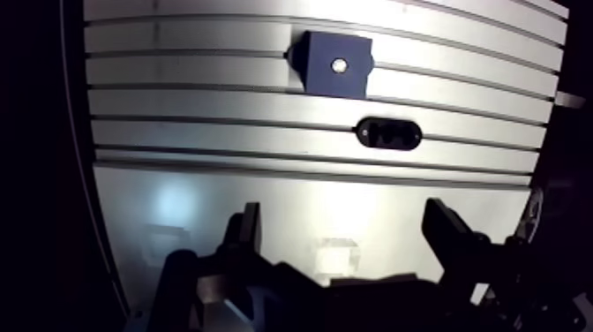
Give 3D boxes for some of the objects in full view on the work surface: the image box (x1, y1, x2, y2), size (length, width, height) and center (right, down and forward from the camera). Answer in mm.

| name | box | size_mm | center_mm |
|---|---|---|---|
| dark blue box | [292, 31, 373, 99] | [92, 75, 72] | [43, -132, 418] |
| black oval plastic part | [355, 117, 423, 151] | [102, 37, 33] | [137, -46, 478] |

